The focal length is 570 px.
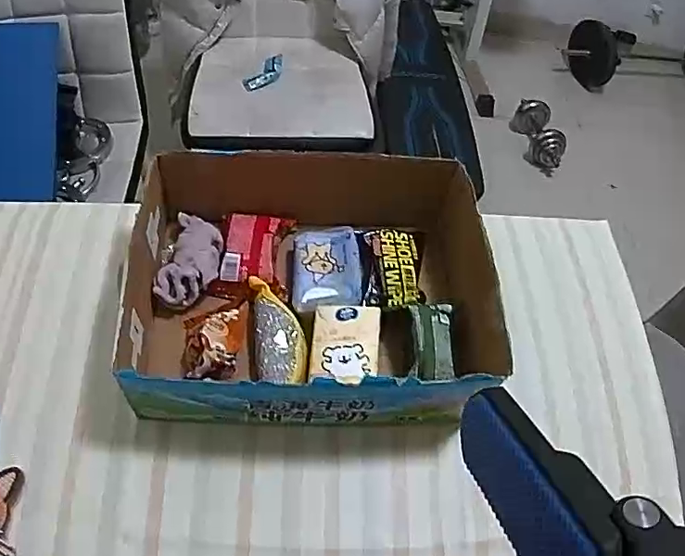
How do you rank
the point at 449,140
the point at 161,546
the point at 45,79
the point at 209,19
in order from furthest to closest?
the point at 449,140 > the point at 209,19 > the point at 45,79 > the point at 161,546

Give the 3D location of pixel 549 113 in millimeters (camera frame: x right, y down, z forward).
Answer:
(735, -542, 1828)

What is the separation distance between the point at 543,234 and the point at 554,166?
1178 millimetres

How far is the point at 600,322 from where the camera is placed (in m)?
0.633

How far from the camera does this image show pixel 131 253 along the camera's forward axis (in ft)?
1.579

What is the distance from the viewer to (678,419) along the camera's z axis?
877 mm

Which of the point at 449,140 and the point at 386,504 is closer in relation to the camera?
the point at 386,504

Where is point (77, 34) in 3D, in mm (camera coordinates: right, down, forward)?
(-512, -481, 962)

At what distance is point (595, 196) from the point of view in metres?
1.746

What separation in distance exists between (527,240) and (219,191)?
15.03 inches

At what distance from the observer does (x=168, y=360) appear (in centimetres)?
53.1

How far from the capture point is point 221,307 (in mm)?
571

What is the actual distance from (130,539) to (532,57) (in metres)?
2.303

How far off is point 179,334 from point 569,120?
6.106ft

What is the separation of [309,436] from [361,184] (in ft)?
0.867

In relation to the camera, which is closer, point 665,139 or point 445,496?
point 445,496

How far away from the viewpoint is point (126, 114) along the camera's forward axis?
3.628 ft

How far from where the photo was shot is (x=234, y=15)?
1.262 m

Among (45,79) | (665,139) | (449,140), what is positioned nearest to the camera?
(45,79)

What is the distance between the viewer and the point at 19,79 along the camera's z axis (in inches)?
34.56

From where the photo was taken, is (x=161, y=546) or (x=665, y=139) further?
(x=665, y=139)

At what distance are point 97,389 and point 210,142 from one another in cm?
74.0

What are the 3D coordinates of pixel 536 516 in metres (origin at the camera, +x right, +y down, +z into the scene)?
(0.035, 0.041, 0.089)
